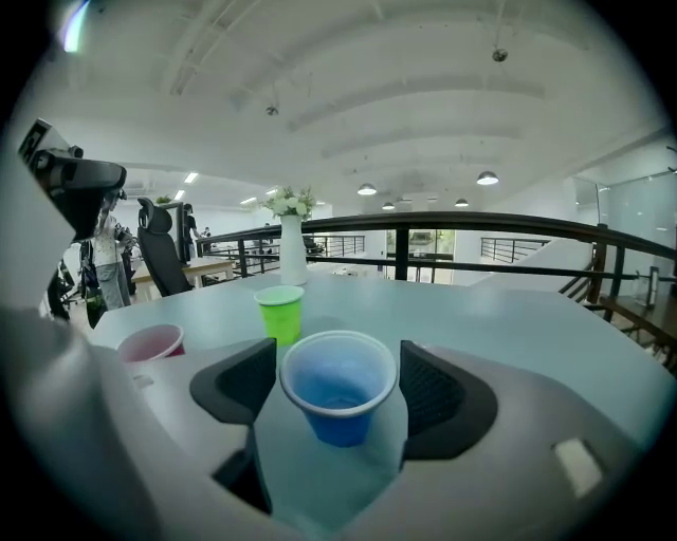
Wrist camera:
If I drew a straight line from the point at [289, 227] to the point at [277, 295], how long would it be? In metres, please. 0.328
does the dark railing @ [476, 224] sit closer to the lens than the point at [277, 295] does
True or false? False
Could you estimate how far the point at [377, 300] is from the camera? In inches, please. 15.9
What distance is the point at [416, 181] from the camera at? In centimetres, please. 505.6
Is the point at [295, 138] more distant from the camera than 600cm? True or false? False
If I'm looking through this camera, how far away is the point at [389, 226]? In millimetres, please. 749
